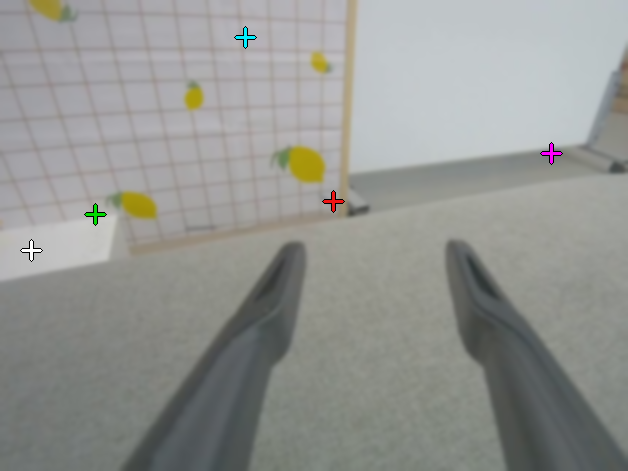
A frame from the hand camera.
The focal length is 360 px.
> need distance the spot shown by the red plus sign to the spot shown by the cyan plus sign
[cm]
36.2 cm
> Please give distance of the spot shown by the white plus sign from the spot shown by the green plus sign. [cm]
10.9 cm
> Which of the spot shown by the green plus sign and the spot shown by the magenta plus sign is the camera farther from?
The spot shown by the magenta plus sign
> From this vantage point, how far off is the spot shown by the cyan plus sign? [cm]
58.5 cm
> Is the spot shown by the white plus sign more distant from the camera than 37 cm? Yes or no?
Yes
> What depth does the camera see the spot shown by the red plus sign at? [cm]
80.8 cm
